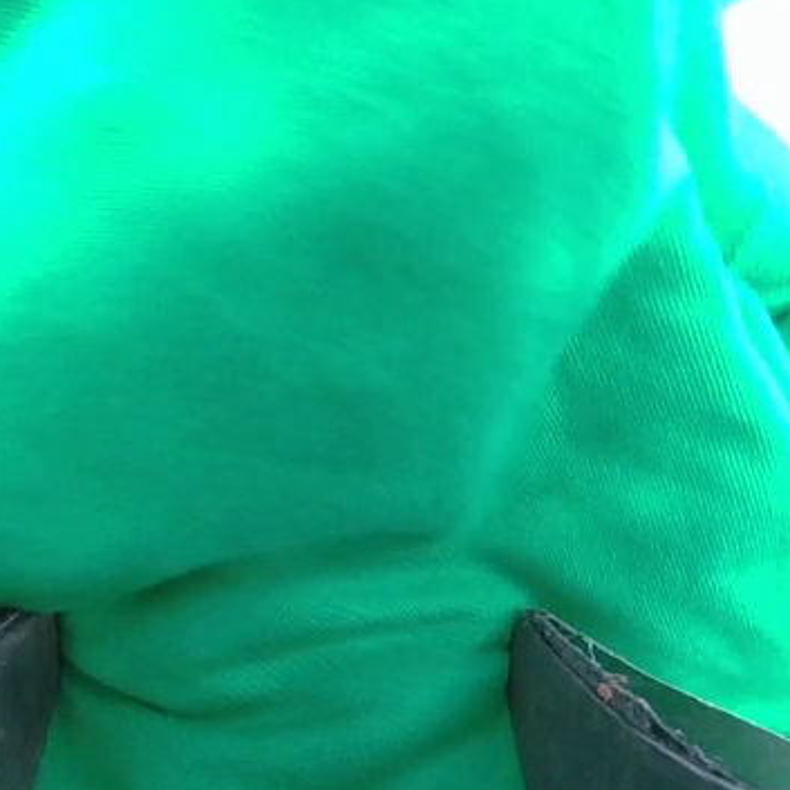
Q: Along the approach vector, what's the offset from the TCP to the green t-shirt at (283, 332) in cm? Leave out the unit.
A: 0.7
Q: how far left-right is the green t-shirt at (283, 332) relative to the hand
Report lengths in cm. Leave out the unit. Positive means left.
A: -0.2
